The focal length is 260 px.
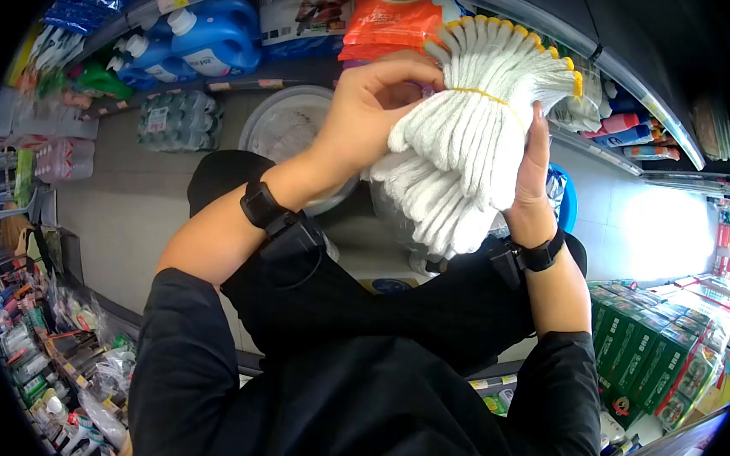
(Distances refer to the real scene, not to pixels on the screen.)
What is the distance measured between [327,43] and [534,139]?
58.6 centimetres

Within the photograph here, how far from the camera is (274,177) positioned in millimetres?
237

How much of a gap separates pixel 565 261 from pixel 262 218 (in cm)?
36.7

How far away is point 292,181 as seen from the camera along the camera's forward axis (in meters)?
0.234

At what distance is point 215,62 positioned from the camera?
47.7 cm

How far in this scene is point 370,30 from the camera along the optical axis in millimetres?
408

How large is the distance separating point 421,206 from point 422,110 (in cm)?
7.5

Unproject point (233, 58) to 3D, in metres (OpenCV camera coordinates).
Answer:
(-0.353, -0.437, 0.513)

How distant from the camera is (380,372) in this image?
272mm

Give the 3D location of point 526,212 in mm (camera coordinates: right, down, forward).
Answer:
(184, -17, 257)

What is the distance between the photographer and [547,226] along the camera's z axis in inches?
9.92

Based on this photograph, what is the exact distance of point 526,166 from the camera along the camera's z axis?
0.724 feet

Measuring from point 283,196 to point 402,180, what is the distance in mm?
112

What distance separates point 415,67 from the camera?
17.8cm

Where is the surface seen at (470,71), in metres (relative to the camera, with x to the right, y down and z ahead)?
(0.080, -0.120, 0.162)

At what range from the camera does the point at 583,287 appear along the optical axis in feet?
0.869

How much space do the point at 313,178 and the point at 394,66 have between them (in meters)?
0.121
